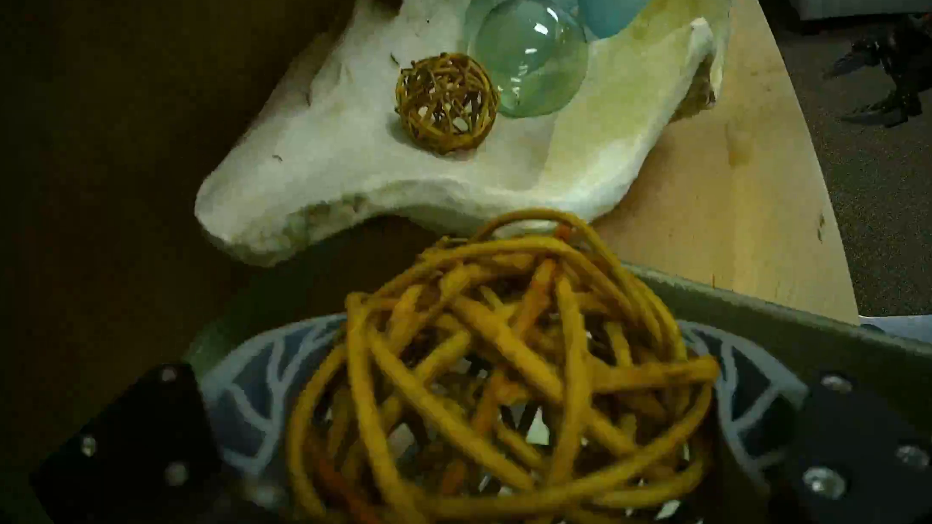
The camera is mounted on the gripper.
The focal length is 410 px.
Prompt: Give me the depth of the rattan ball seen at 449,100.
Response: about 30.1 centimeters

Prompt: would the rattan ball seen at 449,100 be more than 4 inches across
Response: no

